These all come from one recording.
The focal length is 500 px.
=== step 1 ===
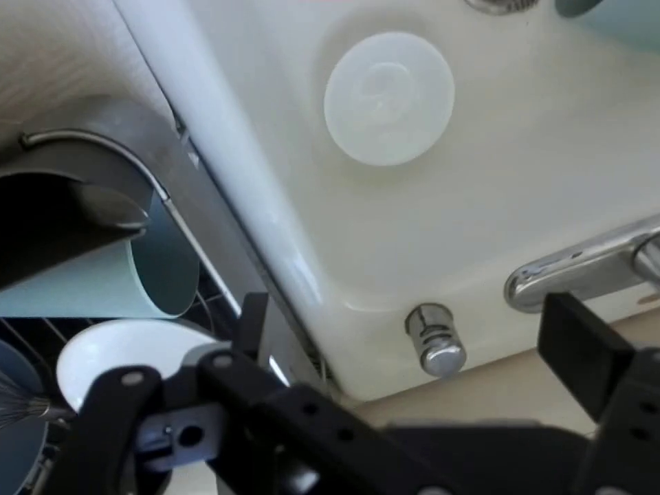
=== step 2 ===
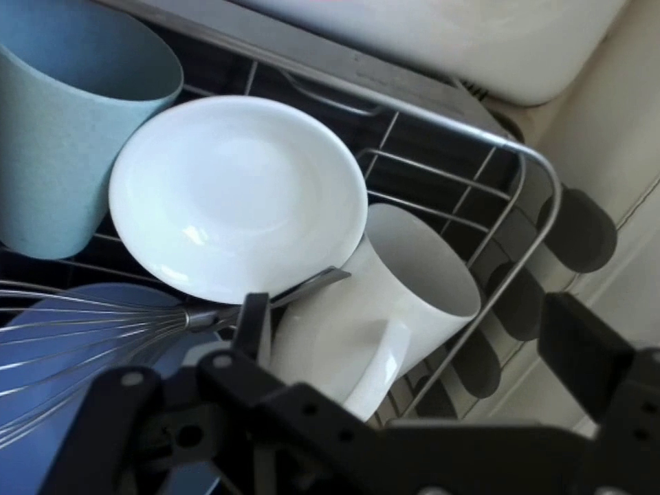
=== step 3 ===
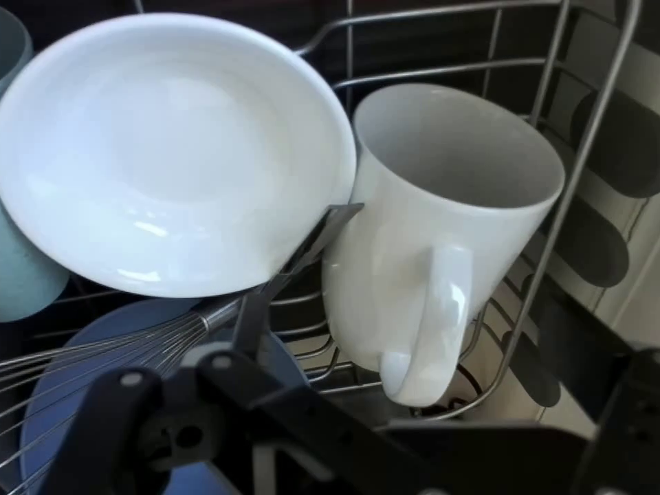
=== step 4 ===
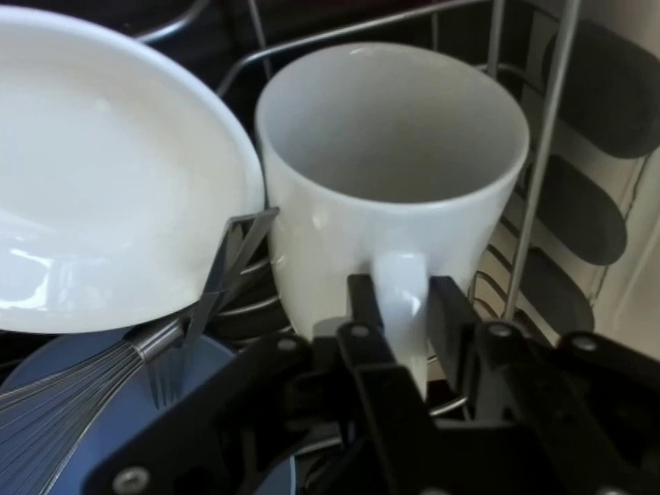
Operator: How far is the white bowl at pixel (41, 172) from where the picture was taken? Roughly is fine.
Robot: Roughly 0.17m from the viewpoint.
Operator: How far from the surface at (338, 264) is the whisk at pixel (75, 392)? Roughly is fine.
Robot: Straight line: 0.16m.
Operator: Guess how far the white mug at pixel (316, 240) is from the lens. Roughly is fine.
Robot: 0.17m or so.
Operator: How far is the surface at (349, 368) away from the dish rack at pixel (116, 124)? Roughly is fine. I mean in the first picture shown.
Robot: ~0.35m
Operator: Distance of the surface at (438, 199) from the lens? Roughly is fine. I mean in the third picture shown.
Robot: Looks like 0.19m.
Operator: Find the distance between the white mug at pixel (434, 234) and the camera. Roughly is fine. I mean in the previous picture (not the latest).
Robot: It's roughly 0.20m from the lens.
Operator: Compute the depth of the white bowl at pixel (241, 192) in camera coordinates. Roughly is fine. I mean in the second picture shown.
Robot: The camera is 0.29m from the white bowl at pixel (241, 192).
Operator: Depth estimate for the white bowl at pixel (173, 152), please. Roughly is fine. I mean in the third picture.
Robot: Maybe 0.21m.
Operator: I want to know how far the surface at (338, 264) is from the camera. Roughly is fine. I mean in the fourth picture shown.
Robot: Roughly 0.17m from the viewpoint.
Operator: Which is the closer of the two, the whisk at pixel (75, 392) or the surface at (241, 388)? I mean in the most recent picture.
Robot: Should be the surface at (241, 388).
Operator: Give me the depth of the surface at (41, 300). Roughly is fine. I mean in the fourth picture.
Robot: 0.20m or so.
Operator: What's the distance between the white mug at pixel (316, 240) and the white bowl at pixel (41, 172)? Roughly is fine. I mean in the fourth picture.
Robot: Around 0.10m.
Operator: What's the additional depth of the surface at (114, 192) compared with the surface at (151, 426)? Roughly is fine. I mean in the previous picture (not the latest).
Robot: Around 0.11m deeper.
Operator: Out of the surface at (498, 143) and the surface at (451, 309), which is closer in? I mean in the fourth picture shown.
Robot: The closer one is the surface at (451, 309).
